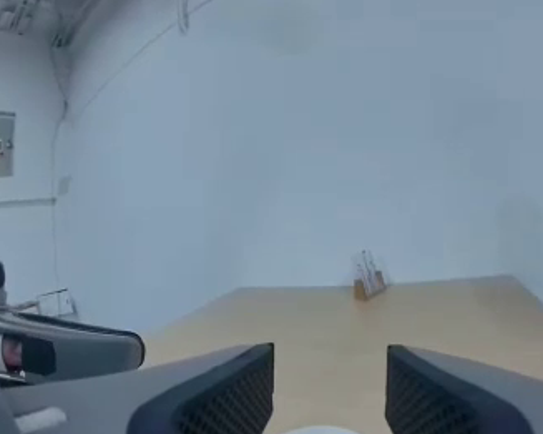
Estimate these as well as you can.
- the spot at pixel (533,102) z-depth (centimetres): 37.8
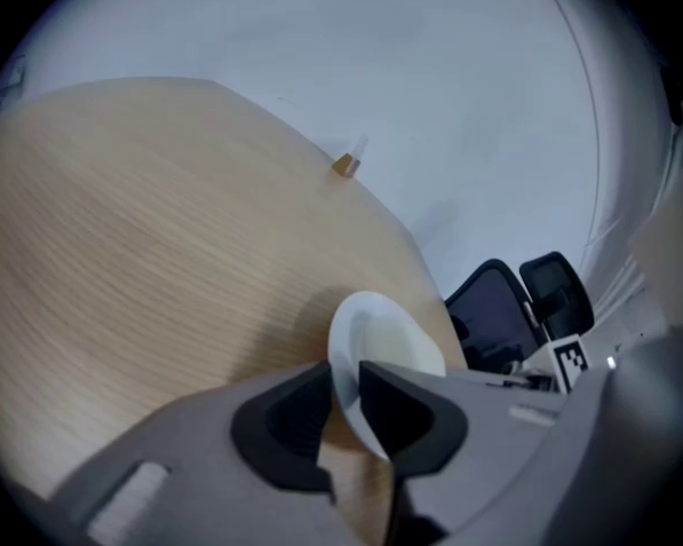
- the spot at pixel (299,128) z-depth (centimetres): 40.3
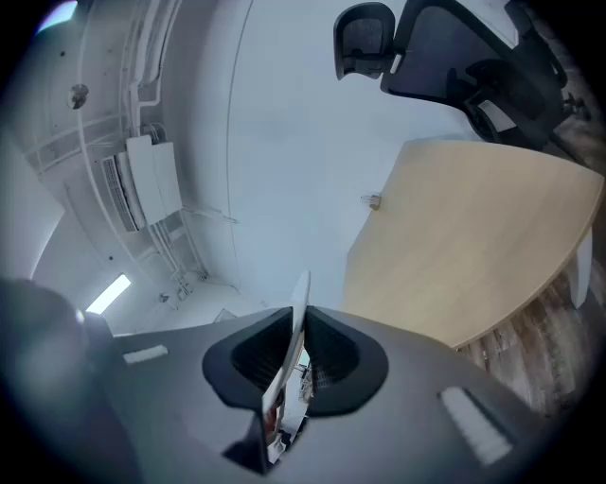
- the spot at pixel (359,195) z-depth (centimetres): 92.2
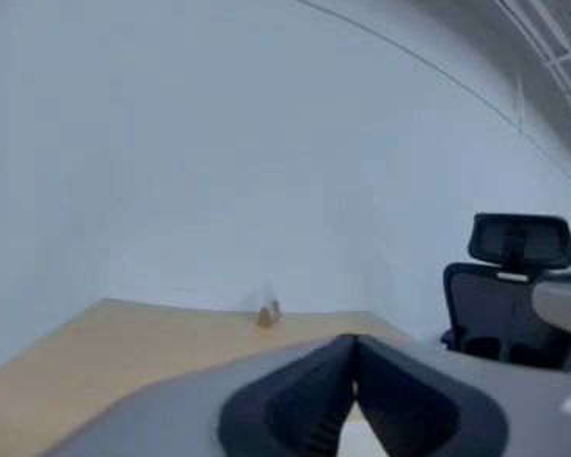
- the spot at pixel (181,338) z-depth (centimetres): 56.1
